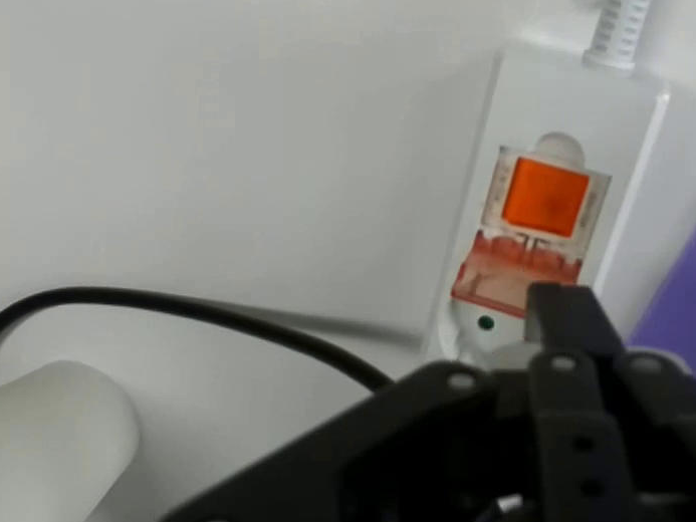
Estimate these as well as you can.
Range to the orange switch at (544, 197) in mm? Answer in a sentence.
=> Measured from the camera, the orange switch at (544, 197) is 211 millimeters away.
How far is the spot at (116, 192) from where the picture was taken in mm? Answer in a sentence.
=> Measured from the camera, the spot at (116, 192) is 306 millimeters away.
How far away from the viewer does the spot at (324, 33) sit in mm? Answer in a sentence.
=> The camera is separated from the spot at (324, 33) by 253 millimeters.
Please tell me whether the spot at (538, 216) or the spot at (36, 249) is farther from the camera. Answer in a sentence.
=> Between the spot at (538, 216) and the spot at (36, 249), the one lying at greater depth is the spot at (36, 249).
Compute the depth of the spot at (82, 16) in camera coordinates. Report lengths in mm. Answer in a sentence.
=> The camera sees the spot at (82, 16) at a depth of 283 millimeters.
